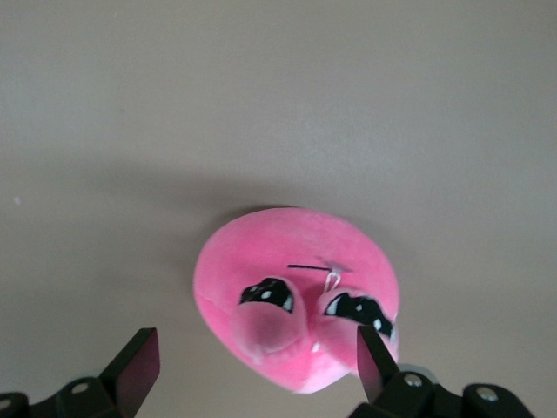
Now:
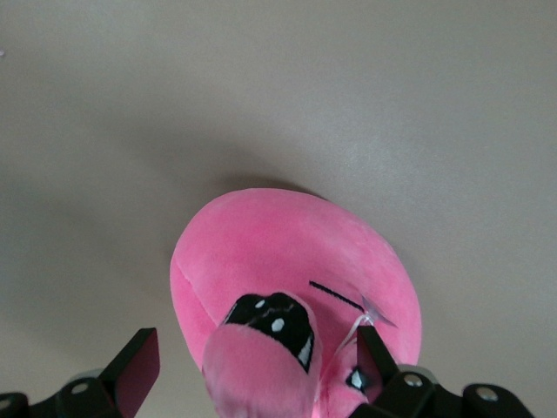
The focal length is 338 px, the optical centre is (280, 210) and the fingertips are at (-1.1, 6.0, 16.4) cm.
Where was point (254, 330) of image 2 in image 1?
[252, 302]
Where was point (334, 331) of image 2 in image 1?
[313, 290]
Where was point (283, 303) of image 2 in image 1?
[267, 282]
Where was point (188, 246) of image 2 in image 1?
[201, 277]
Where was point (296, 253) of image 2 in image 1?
[271, 251]
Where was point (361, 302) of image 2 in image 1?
[327, 265]
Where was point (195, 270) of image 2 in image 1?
[211, 290]
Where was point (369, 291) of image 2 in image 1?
[331, 256]
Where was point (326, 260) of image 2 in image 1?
[294, 247]
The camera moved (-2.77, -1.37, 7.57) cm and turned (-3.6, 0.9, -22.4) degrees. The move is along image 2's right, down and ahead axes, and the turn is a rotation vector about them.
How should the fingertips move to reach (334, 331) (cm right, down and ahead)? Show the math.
In image 1: (313, 290)
Lens distortion: small
Corrected for the turn = (313, 290) rotated by (3.6, -0.9, 22.4) degrees = (279, 274)
Shift in y = 274 − 331 = -57 px
Pixels from centre = 274 − 210 = 64 px
Depth = (focal length × move down − pixels from centre × move ahead) ÷ shift = (338 × (-1.37) − 64 × 7.57) ÷ (-57) = (-463.06 − 484.48) ÷ (-57) = -947.54 ÷ (-57) = 16.6 cm
Right of the camera = (x − centre x) × depth ÷ focal length = (334 − 280) × 16.6 ÷ 338 = 2.7 cm
Down from the camera = (y − centre y) × depth ÷ focal length = (331 − 210) × 16.6 ÷ 338 = 5.9 cm
From the fingertips = (right, down, depth) − fingertips = (2.7, 5.9, 16.6) − (-1.1, 6.0, 16.4) = (3.8, -0.1, 0.2) cm
Between the fingers? maybe
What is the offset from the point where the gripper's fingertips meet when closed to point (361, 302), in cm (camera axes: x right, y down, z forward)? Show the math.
In image 1: (327, 265)
Lens distortion: small
Corrected for the turn = (327, 265) rotated by (3.6, -0.9, 22.4) degrees = (301, 256)
Shift in x = 301 − 361 = -60 px
Pixels from centre = 301 − 280 = 21 px
Depth = (focal length × move right − pixels from centre × move ahead) ÷ shift = (338 × (-2.77) − 21 × 7.57) ÷ (-60) = (-936.26 − 158.97) ÷ (-60) = -1095.23 ÷ (-60) = 18.3 cm
Right of the camera = (x − centre x) × depth ÷ focal length = (361 − 280) × 18.3 ÷ 338 = 4.4 cm
Down from the camera = (y − centre y) × depth ÷ focal length = (302 − 210) × 18.3 ÷ 338 = 5.0 cm
From the fingertips = (right, down, depth) − fingertips = (4.4, 5.0, 18.3) − (-1.1, 6.0, 16.4) = (5.5, -1.0, 1.9) cm
Between the fingers? no
